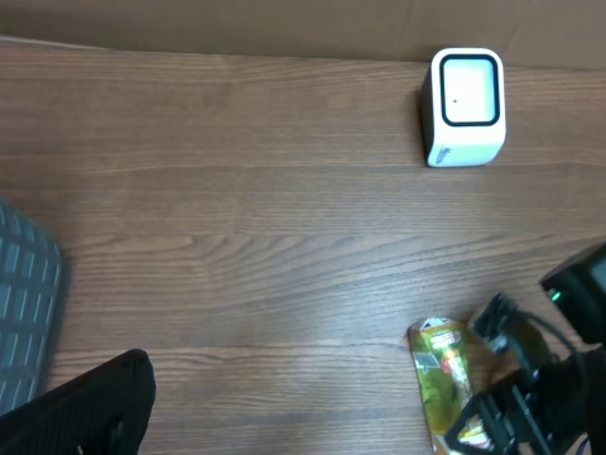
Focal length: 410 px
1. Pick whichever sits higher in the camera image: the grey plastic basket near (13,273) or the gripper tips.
the grey plastic basket near (13,273)
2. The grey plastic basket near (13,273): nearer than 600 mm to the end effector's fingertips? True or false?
true
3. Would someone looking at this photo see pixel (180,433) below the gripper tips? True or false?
true
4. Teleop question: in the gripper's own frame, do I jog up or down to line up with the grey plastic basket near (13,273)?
down
